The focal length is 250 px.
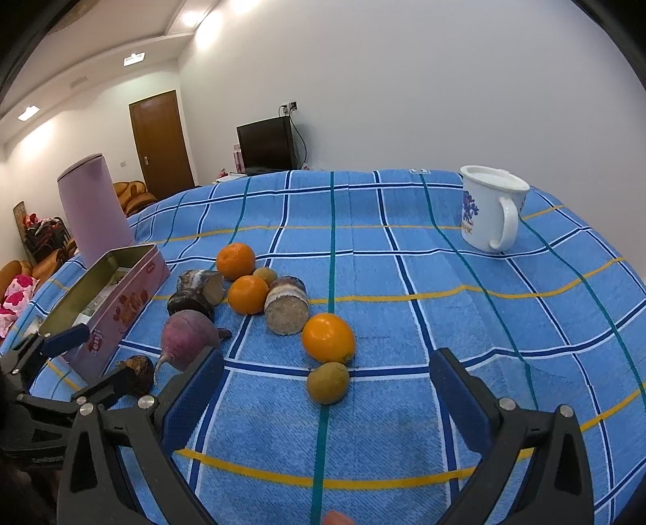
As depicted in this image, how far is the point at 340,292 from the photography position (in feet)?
0.784

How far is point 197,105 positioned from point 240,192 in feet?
11.840

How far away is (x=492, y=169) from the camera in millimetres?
268

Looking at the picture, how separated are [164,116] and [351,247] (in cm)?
470.8

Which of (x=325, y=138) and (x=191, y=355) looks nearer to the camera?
(x=191, y=355)

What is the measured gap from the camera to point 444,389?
86 mm

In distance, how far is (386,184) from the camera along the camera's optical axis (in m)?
0.371

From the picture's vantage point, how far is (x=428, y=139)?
107.1 centimetres

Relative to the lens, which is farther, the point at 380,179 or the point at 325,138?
the point at 325,138

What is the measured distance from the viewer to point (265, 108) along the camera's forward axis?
69.45 inches

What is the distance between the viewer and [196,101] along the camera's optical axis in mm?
2558

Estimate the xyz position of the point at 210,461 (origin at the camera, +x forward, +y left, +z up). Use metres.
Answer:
(0.112, 0.073, -0.116)

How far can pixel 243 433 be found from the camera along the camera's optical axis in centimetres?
13.1

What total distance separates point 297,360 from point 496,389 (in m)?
0.149

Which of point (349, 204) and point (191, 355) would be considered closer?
point (191, 355)

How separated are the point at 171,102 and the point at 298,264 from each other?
4.781 m

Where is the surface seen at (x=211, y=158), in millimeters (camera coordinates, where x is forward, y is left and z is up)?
(2942, 1612, 1697)
